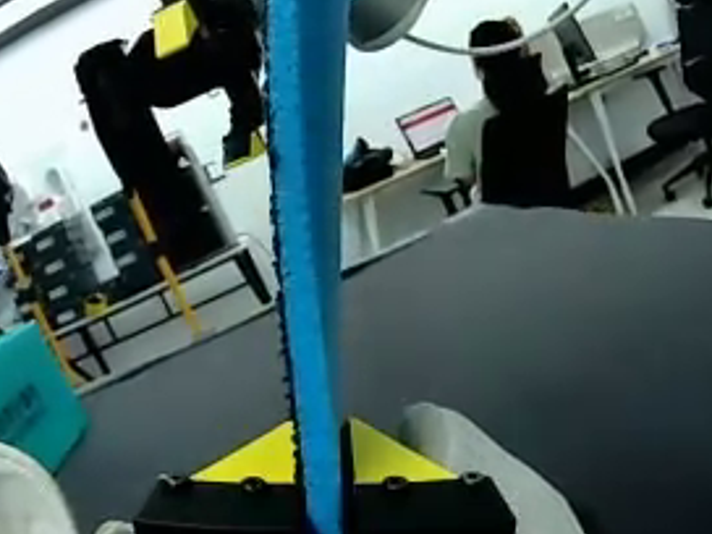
shallower of the spot at <153, 315> and the spot at <218, 231>: The spot at <218, 231>
the spot at <48, 462> depth from viewpoint: 0.5 m
the spot at <692, 187> depth: 2.7 m
the spot at <48, 45> z distance from camera: 2.8 m
the spot at <621, 24> z distance from camera: 3.2 m
distance camera to the spot at <375, 286>: 0.8 m
